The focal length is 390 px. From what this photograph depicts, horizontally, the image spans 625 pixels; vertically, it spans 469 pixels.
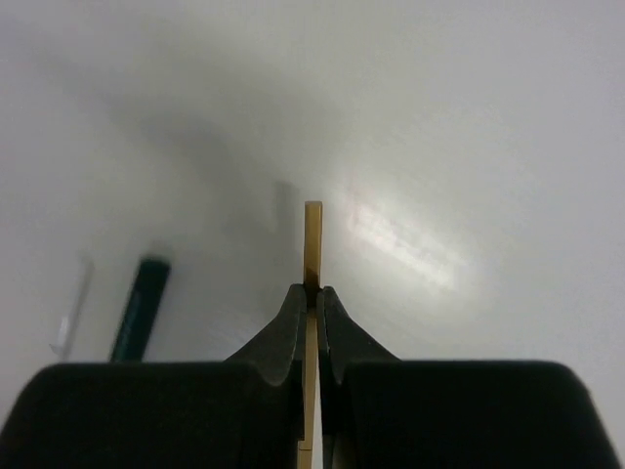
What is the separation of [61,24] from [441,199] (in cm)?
17.4

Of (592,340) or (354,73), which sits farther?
(592,340)

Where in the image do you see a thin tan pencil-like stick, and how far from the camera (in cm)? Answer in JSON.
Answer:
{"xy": [312, 230], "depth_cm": 14.0}

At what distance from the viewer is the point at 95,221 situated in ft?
0.537

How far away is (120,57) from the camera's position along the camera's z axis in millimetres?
155

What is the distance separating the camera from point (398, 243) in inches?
6.82

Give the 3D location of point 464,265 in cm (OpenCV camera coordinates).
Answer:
(6.7, 1.2, 17.7)

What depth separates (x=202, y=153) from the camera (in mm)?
163

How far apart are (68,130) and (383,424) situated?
7.02 inches

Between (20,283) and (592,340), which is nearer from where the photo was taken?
(20,283)

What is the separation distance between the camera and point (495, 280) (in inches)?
7.03

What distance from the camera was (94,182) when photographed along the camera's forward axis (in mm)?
162

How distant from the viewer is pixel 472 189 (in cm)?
17.2

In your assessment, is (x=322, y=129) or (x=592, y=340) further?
(x=592, y=340)

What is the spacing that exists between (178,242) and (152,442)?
0.146 metres

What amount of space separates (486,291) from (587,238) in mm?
54

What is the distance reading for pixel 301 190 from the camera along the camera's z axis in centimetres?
16.7

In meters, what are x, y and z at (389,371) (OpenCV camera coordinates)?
(0.006, 0.012, 0.034)
